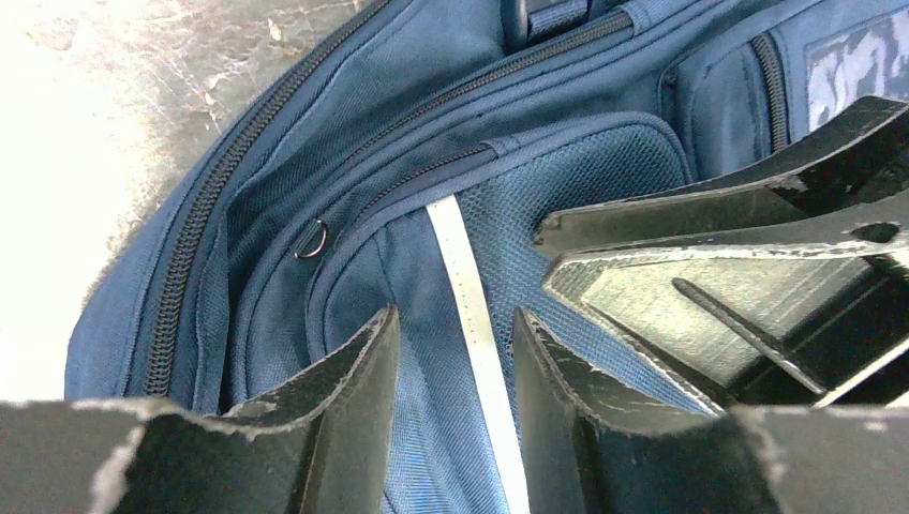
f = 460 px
Figure out the distance from the fingertips to the zipper located at <765, 48>. Give it in cm. Number only.
Answer:
16.2
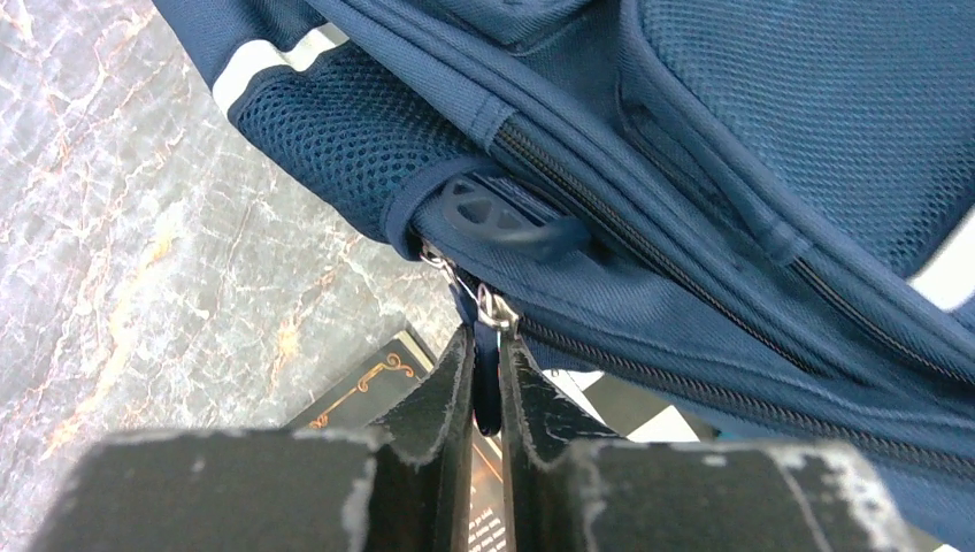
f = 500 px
Figure out the distance from the fingertips to the zipper track located at <513, 140>. Give it in cm. Number only.
Answer:
5.9
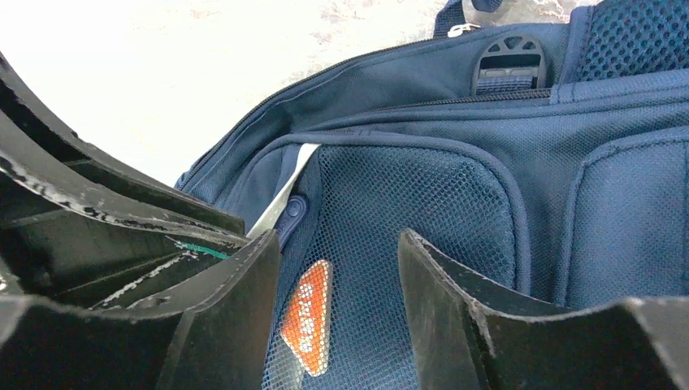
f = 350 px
Figure out the distance from the fingertips to the orange triangular label located at <305, 332>. Give it in cm. Number only.
Answer:
5.7
